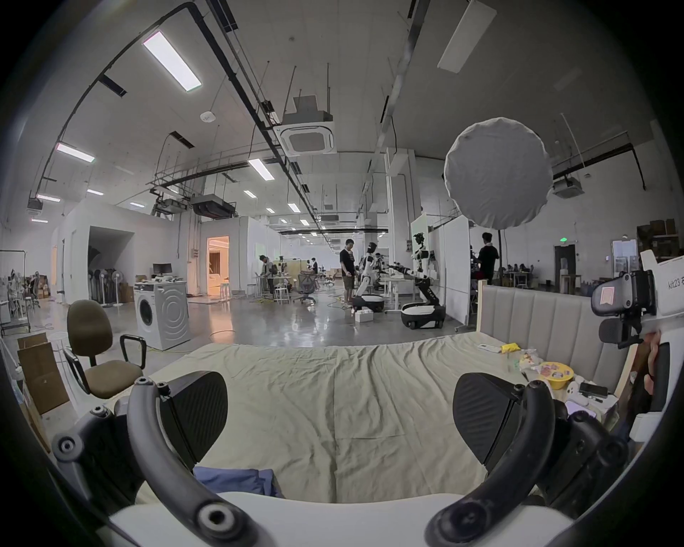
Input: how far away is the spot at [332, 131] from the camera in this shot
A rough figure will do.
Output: 2.89 meters
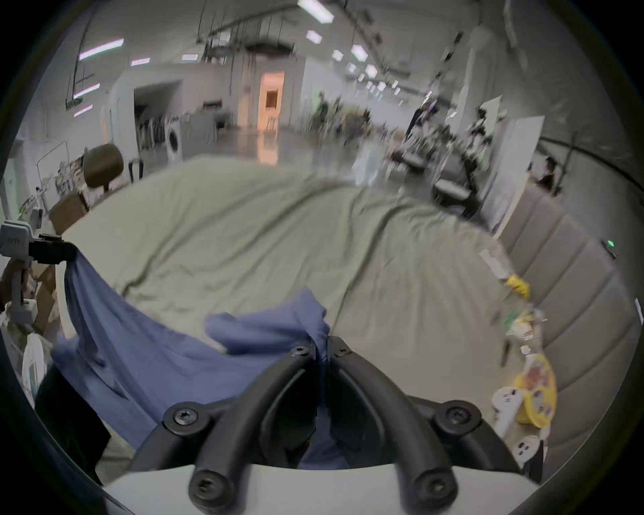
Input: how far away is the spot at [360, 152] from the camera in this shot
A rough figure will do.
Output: 4.34 meters
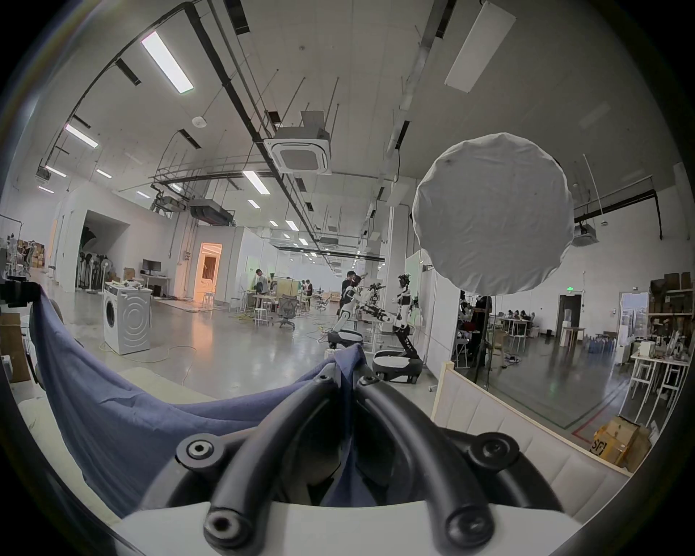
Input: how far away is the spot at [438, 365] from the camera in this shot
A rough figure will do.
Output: 2.64 meters
